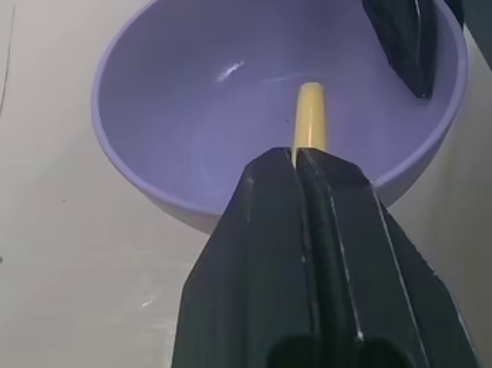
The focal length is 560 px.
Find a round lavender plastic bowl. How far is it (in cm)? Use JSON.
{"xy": [201, 77], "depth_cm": 24.5}
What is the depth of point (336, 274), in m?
0.06
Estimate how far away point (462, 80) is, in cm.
17.9
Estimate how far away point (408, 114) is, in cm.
20.6
